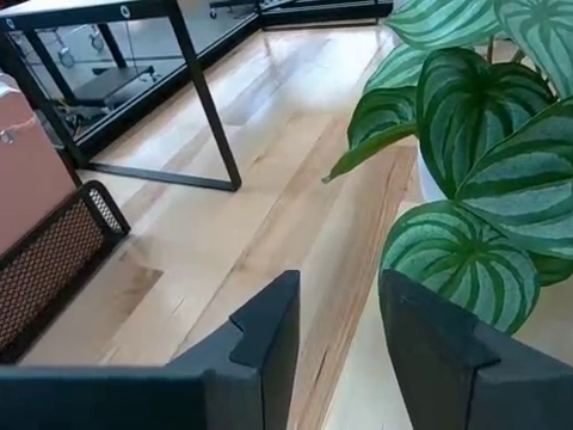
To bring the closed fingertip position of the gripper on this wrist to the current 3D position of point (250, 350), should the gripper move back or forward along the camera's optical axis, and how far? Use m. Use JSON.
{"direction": "back", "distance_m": 0.046}

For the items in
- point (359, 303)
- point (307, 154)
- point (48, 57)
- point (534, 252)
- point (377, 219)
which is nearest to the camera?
point (534, 252)

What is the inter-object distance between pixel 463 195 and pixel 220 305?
162 millimetres

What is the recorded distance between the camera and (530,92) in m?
0.155

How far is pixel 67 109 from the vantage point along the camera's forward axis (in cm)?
277.3

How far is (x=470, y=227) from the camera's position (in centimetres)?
13.5

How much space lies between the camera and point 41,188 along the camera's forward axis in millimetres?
239

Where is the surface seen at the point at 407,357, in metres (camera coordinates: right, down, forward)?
(0.027, 0.032, 0.084)

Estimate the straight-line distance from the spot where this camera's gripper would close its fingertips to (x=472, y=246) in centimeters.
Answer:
5.9

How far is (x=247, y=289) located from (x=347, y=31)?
478 mm

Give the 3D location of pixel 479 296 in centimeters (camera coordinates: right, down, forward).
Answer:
(6.9, 2.9, 13.5)

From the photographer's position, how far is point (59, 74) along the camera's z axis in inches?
111.38

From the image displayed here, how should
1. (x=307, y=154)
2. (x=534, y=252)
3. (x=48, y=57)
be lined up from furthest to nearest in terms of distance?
(x=48, y=57)
(x=307, y=154)
(x=534, y=252)

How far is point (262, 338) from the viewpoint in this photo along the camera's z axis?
6.7 cm

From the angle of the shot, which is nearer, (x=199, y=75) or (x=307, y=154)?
(x=199, y=75)

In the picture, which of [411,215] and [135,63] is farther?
[135,63]

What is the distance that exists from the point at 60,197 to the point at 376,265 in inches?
8.13

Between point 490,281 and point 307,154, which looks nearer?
point 490,281

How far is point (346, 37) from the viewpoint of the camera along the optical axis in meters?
0.555

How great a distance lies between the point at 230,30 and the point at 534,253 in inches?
24.49

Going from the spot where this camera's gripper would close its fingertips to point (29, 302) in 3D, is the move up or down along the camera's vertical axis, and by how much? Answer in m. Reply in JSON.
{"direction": "down", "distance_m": 0.035}

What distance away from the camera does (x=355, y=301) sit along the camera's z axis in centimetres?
22.1

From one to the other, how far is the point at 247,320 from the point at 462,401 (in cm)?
4.0

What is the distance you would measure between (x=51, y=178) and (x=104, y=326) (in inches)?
3.85

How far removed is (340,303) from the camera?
0.726ft

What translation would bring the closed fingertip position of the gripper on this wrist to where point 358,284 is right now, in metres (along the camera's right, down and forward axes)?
(0.028, 0.021, 0.120)

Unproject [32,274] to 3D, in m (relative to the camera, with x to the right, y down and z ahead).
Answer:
(-0.158, 0.037, 0.247)
